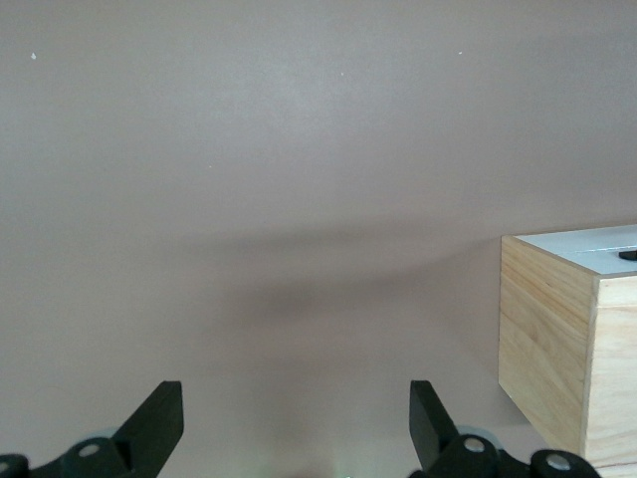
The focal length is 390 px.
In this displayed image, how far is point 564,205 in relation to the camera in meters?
0.578

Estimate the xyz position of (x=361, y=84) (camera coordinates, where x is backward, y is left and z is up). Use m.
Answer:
(-0.525, -0.055, 0.217)

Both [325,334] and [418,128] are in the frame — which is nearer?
[418,128]

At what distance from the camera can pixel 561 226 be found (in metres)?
0.585

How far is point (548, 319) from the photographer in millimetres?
483

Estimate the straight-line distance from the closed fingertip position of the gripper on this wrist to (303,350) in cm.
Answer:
47.4

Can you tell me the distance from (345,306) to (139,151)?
1.237 feet

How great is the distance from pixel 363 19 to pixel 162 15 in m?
0.262

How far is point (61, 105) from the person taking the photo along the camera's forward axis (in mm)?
519

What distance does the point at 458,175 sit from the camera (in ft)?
1.841

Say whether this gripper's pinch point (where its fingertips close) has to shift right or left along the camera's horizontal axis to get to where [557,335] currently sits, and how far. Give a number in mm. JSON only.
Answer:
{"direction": "right", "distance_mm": 299}

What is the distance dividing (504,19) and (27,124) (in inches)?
26.03

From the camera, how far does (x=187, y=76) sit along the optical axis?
0.515 meters

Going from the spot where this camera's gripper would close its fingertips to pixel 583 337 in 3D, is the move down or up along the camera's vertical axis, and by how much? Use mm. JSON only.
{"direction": "down", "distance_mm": 40}

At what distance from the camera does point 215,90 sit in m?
0.521

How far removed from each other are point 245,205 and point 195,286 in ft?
0.489

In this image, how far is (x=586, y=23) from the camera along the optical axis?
514mm

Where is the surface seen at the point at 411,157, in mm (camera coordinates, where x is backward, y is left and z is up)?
(-553, -129, 123)

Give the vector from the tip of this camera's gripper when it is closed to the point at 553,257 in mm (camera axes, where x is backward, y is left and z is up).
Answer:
(-303, -294, 45)

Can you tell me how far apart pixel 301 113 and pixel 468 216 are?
0.288 meters

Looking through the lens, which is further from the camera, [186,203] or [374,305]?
[374,305]

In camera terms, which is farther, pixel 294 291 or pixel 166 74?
pixel 294 291

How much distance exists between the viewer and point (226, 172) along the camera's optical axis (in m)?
0.549

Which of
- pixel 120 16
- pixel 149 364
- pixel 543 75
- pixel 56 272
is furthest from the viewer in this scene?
pixel 149 364

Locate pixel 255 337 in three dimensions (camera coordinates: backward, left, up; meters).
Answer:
(-0.616, 0.106, -0.150)

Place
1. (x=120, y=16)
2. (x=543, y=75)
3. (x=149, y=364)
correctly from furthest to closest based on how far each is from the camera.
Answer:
1. (x=149, y=364)
2. (x=543, y=75)
3. (x=120, y=16)

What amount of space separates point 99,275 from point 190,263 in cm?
14.1
